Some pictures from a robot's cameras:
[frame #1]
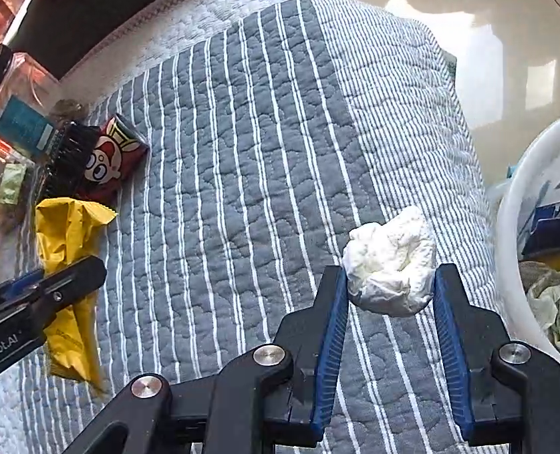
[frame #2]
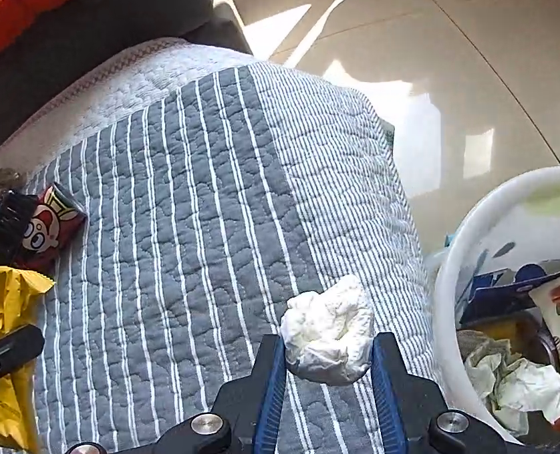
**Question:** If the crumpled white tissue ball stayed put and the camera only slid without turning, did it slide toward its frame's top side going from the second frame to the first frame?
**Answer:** no

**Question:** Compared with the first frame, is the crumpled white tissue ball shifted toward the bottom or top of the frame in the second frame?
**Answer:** bottom

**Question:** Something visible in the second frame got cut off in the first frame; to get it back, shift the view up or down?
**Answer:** up

